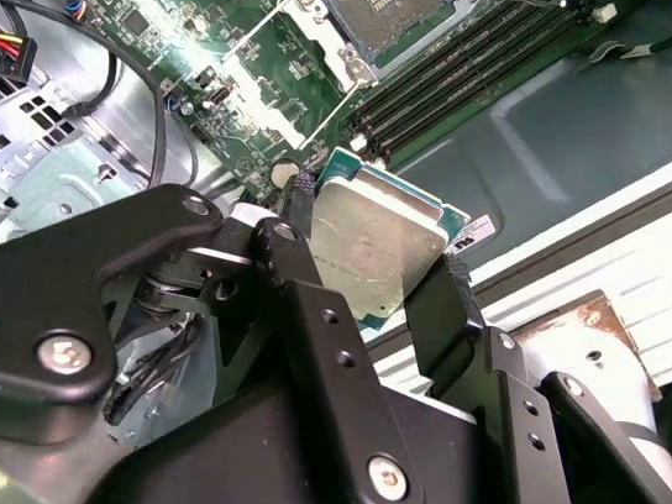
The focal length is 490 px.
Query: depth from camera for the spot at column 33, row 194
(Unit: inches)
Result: Estimated at 9.9 inches.
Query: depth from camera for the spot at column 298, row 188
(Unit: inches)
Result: Estimated at 5.5 inches.
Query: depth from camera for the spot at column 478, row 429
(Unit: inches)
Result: Estimated at 3.6 inches.
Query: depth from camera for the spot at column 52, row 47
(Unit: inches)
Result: Estimated at 11.8 inches.
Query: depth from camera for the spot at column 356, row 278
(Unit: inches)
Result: Estimated at 6.2 inches.
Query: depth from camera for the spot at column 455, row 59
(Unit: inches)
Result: Estimated at 11.3 inches.
